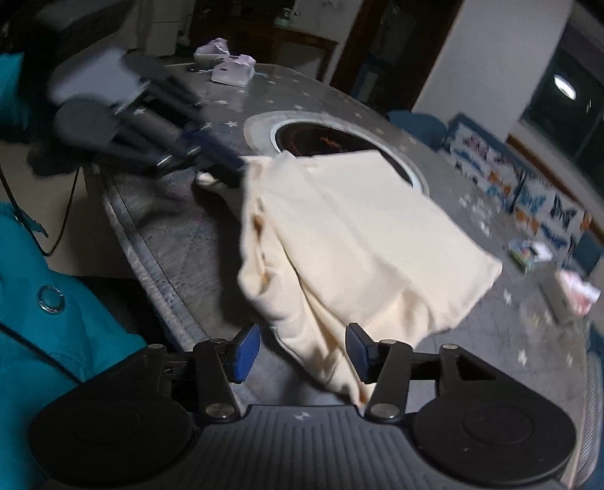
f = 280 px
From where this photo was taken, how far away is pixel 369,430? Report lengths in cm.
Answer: around 4.9 cm
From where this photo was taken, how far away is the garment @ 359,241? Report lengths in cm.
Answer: around 26.7 cm
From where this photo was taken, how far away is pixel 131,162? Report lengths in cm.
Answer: around 13.8 cm
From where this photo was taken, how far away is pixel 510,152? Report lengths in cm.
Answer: around 147.4 cm
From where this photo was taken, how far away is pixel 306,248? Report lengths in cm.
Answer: around 22.6 cm
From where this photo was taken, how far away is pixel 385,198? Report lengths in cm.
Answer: around 35.6 cm
